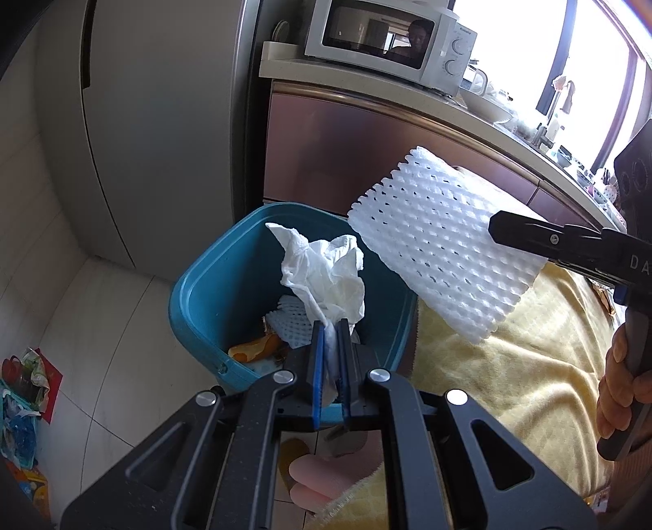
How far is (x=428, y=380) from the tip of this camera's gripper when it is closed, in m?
0.08

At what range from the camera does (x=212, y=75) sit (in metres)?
0.33

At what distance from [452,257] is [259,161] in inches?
23.07

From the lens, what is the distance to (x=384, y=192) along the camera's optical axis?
0.15 metres

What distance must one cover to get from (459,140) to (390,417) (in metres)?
0.57

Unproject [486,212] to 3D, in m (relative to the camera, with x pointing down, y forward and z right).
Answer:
(-0.030, 0.122, 0.091)

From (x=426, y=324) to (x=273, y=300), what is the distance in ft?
0.72

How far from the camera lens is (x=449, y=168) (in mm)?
139

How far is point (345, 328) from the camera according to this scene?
113 mm

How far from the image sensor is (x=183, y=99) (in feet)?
1.18

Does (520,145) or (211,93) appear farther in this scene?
(520,145)

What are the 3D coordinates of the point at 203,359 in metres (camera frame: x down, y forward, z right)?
(0.065, 0.145, -0.085)

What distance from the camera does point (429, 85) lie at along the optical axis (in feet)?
1.68

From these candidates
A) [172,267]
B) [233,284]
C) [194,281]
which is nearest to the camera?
[194,281]

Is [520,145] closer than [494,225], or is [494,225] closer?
[494,225]

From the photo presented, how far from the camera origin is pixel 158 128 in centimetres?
40.5

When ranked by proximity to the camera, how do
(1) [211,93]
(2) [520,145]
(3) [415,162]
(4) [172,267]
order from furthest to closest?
1. (4) [172,267]
2. (2) [520,145]
3. (1) [211,93]
4. (3) [415,162]

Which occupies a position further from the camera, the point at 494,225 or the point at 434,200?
the point at 434,200

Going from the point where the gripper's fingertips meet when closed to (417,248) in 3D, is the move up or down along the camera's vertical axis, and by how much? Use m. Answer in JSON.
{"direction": "up", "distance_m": 0.044}

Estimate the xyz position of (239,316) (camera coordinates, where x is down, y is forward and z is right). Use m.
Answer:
(0.066, 0.299, -0.113)

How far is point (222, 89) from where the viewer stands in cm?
35.3

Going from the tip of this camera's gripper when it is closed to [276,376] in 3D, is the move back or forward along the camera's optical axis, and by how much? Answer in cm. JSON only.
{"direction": "back", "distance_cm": 5.2}

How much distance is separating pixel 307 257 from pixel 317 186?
0.50m

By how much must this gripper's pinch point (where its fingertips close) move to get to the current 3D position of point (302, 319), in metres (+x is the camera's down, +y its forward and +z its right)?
(0.034, 0.176, -0.033)

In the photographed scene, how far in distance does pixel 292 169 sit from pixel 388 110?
26.7 centimetres

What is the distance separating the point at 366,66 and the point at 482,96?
558 millimetres

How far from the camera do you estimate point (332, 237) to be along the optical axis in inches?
11.13
